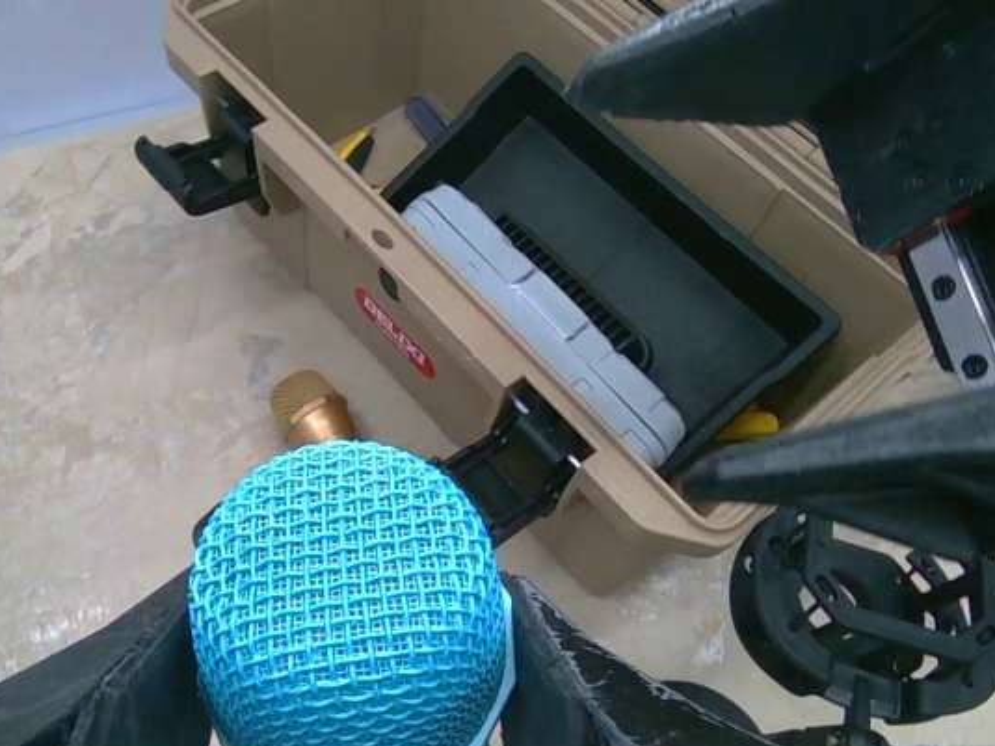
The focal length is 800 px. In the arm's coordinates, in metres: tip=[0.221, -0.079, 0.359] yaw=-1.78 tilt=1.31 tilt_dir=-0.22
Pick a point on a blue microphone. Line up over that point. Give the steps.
Blue microphone: pixel (350, 605)
Spot straight below the gripper: (361, 584)
Error right in the picture ≈ -0.001 m
Error up in the picture ≈ -0.013 m
Picture right, in the arm's axes = (cos(yaw), sin(yaw)) = (cos(-1.78), sin(-1.78)) = (-0.208, -0.978)
Picture up, in the arm's axes = (-sin(yaw), cos(yaw)) = (0.978, -0.208)
Move = error right × picture right + error up × picture up = -0.001 × (-0.208, -0.978) + (-0.013) × (0.978, -0.208) = (-0.013, 0.004) m
New position = tip + move = (0.221, -0.079) + (-0.013, 0.004) = (0.208, -0.075) m
Length of the move = √((-0.013)² + 0.004²) = 0.014 m
Lined up before the move (within 0.02 m)? 0.014 < 0.02, so yes
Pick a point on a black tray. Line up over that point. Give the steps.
Black tray: pixel (702, 311)
Spot straight below the gripper: (361, 584)
Error right in the picture ≈ 0.225 m
Error up in the picture ≈ 0.281 m
Picture right, in the arm's axes = (cos(yaw), sin(yaw)) = (cos(-1.78), sin(-1.78)) = (-0.208, -0.978)
Picture up, in the arm's axes = (-sin(yaw), cos(yaw)) = (0.978, -0.208)
Move = error right × picture right + error up × picture up = 0.225 × (-0.208, -0.978) + 0.281 × (0.978, -0.208) = (0.228, -0.278) m
New position = tip + move = (0.221, -0.079) + (0.228, -0.278) = (0.449, -0.357) m
Length of the move = √(0.228² + (-0.278)²) = 0.360 m
Lined up before the move (within 0.02 m)? 0.360 ≥ 0.02, so no
